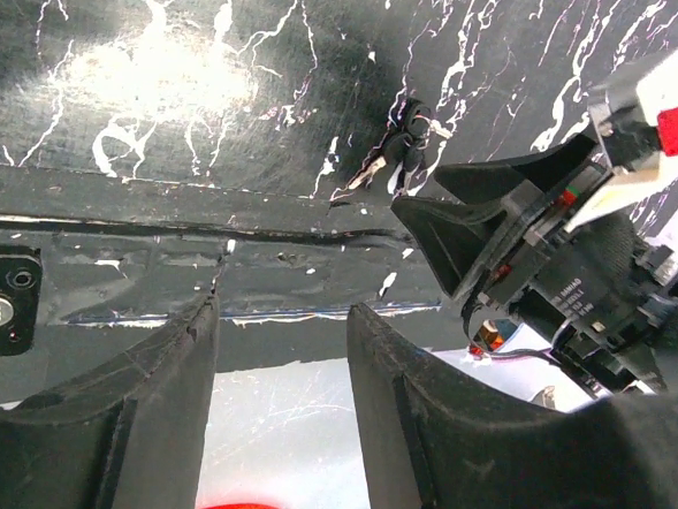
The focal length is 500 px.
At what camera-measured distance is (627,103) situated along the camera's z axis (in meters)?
0.212

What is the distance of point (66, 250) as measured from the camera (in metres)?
0.264

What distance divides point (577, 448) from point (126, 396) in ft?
0.201

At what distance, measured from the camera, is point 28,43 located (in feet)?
0.651

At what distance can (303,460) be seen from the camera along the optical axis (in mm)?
540

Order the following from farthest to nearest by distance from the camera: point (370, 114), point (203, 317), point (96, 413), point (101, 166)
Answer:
1. point (370, 114)
2. point (101, 166)
3. point (203, 317)
4. point (96, 413)

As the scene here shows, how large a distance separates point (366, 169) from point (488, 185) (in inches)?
3.23

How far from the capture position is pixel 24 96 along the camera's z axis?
0.209 meters

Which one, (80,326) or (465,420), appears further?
(80,326)

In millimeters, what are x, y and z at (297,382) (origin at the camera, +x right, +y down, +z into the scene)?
(-38, 116, 451)

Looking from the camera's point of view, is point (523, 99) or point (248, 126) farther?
point (523, 99)

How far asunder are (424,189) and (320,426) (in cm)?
27.4

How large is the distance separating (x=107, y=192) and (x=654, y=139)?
255mm

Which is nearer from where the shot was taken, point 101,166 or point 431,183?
point 101,166

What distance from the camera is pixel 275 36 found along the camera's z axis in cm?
26.0

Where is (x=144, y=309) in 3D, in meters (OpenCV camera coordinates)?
(-0.127, 0.036, 0.314)

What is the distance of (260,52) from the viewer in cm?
26.0

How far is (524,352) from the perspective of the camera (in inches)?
26.53

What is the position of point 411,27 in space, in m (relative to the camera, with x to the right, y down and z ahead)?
(0.043, -0.137, 0.304)

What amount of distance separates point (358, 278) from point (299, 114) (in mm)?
165

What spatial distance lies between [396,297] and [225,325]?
0.172 meters

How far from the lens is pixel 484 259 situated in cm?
28.7

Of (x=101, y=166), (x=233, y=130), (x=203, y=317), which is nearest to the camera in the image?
(x=203, y=317)
